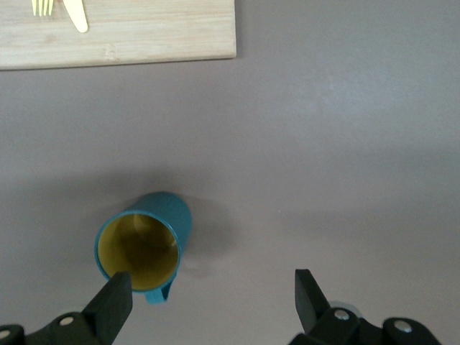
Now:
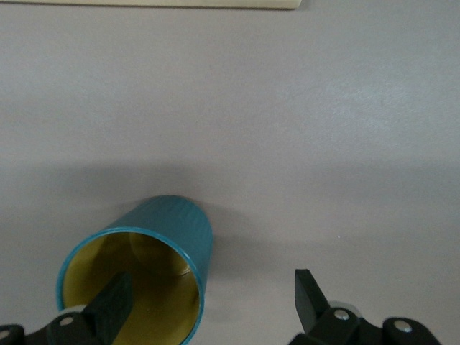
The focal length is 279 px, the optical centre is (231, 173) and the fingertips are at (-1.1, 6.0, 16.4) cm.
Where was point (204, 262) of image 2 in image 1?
[185, 238]
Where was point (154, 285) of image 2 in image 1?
[153, 252]
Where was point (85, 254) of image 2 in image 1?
[108, 232]
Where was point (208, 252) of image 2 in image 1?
[188, 231]
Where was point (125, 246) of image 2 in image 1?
[131, 226]
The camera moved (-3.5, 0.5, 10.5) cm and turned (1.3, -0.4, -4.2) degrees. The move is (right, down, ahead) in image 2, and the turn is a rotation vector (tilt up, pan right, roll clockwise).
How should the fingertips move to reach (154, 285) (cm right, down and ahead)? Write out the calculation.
In image 1: (153, 252)
Lens distortion: small
Corrected for the turn = (153, 252) rotated by (-1.3, 0.4, 4.2) degrees = (149, 253)
Parallax in y = 253 - 285 = -32 px
Pixels from centre = 253 - 173 = 80 px
Depth = (focal length · move down - pixels from centre · move ahead) / parallax = (279 · 0.5 - 80 · 10.5) / (-32) = (139.5 - 840) / (-32) = -700.5 / (-32) = 21.9 cm
Right of the camera = (x - centre x) · depth / focal length = (154 - 231) · 21.9 / 279 = -6.0 cm
Down from the camera = (y - centre y) · depth / focal length = (285 - 173) · 21.9 / 279 = 8.8 cm
From the fingertips = (right, down, depth) - fingertips = (-6.0, 8.8, 21.9) - (-1.1, 6.0, 16.4) = (-4.9, 2.8, 5.5) cm
If I closed now, would that point be between the fingertips? no
